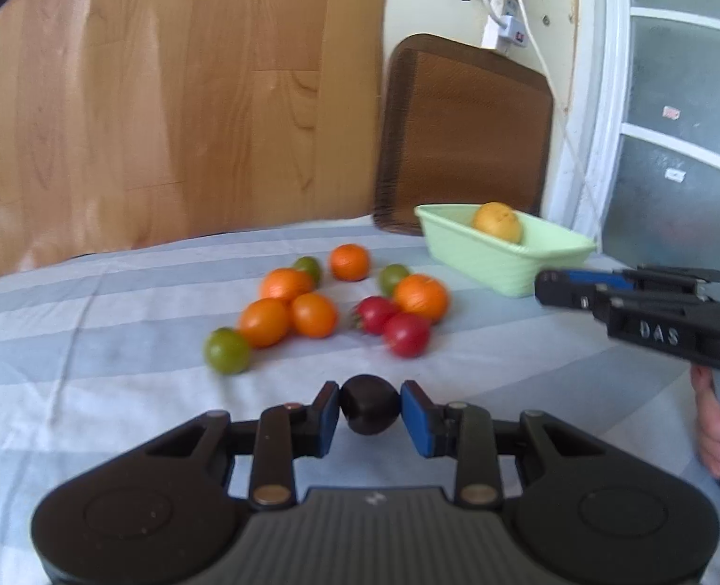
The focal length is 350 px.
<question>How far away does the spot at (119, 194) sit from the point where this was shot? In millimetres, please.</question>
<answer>374 millimetres.</answer>
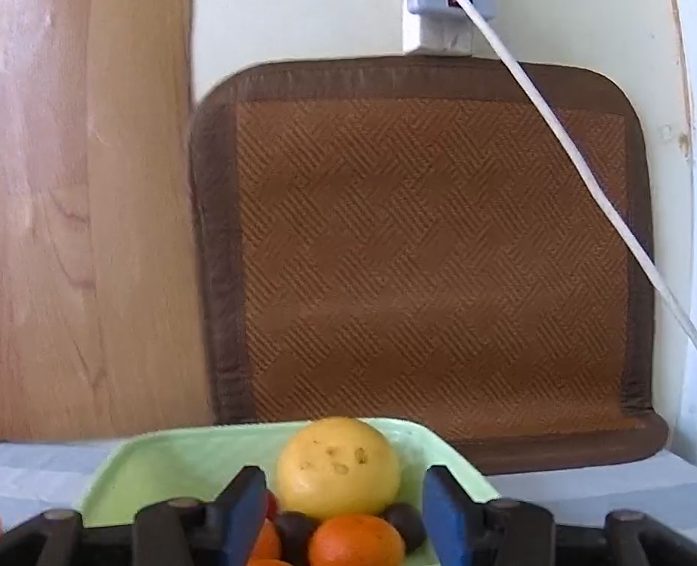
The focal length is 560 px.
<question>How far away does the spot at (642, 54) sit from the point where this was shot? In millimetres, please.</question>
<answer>447 millimetres.</answer>
